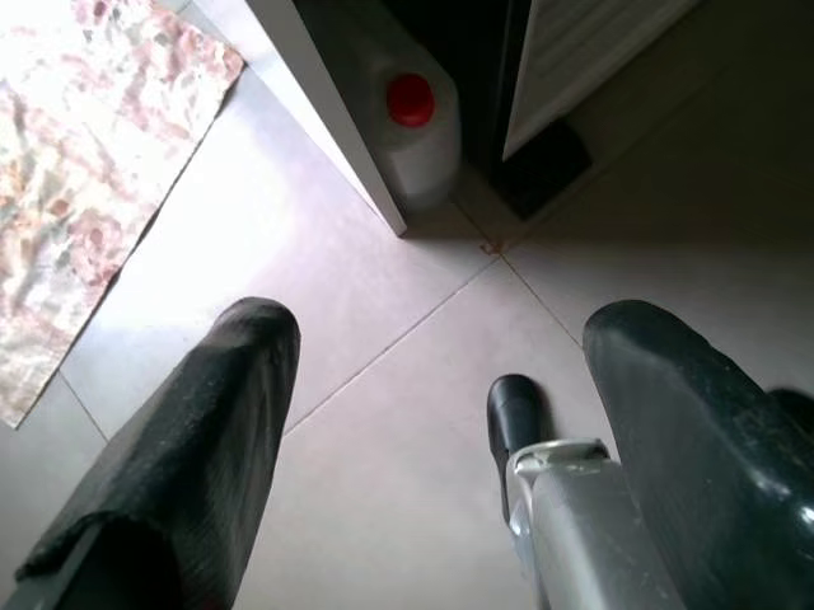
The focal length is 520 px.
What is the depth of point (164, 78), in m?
0.728
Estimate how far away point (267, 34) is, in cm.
22.4
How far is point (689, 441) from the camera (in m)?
0.068
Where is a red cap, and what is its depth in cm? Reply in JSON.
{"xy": [411, 102], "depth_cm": 42.9}
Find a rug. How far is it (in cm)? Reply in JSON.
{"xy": [115, 88], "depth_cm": 73.9}
